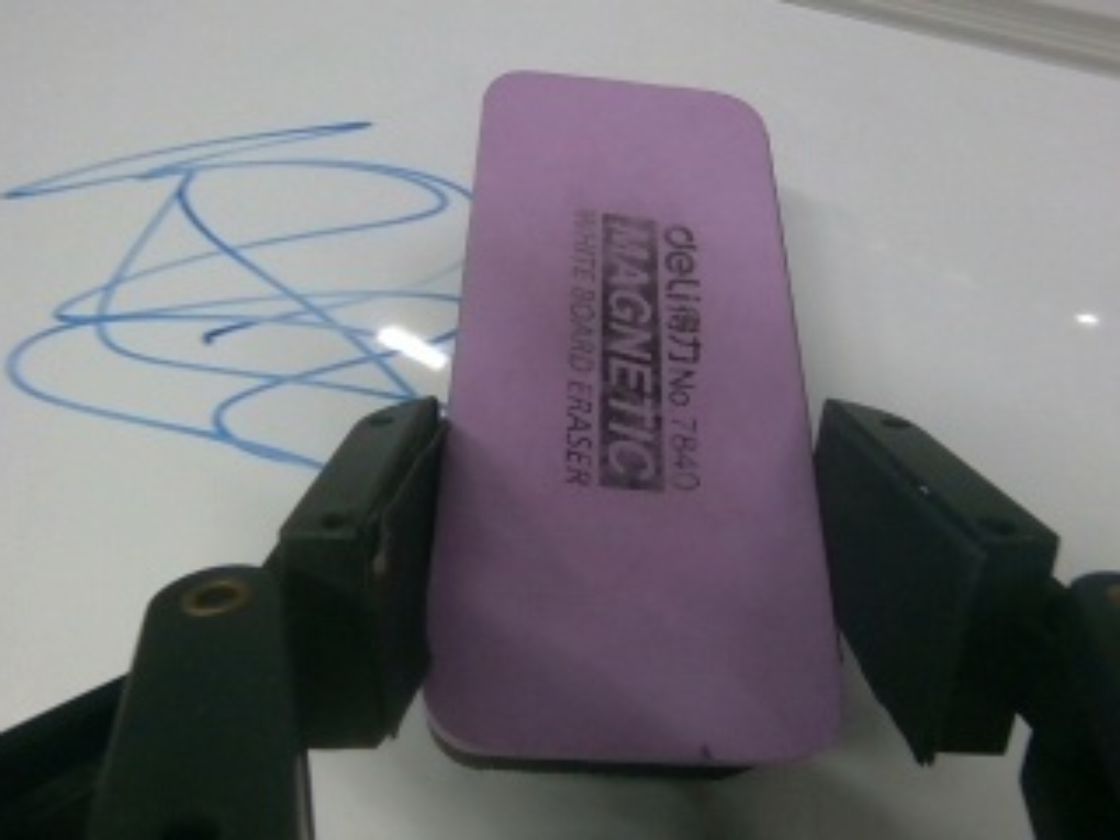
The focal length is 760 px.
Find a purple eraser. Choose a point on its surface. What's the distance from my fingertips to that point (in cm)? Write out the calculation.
Where the fingertips would meet: pixel (612, 463), depth: about 11.2 cm
Purple eraser: pixel (631, 631), depth: about 8.5 cm
Ahead = object depth - fingertip depth = 8.5 - 11.2 = -2.7 cm
Right of the fingertips: about 0.0 cm
Down from the fingertips: about 1.7 cm
Straight-line distance = sqrt(ahead^2 + right^2 + down^2) = sqrt((-2.7)^2 + 0.0^2 + 1.7^2) = 3.2 cm
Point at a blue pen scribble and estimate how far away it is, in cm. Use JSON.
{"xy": [225, 323], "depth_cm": 16.2}
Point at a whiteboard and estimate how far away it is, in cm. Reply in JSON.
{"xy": [85, 393], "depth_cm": 15.8}
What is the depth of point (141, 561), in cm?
13.9
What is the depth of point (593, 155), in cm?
12.2
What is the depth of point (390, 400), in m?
0.148
